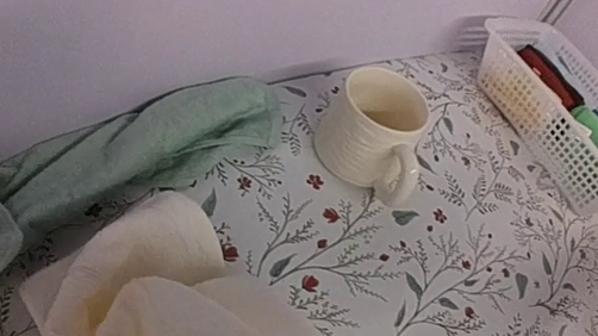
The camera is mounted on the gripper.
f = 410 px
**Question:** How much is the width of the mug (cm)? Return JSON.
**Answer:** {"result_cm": 9.1}

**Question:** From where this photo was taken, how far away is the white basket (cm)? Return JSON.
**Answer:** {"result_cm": 48.6}

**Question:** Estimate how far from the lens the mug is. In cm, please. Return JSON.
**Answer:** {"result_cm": 35.0}

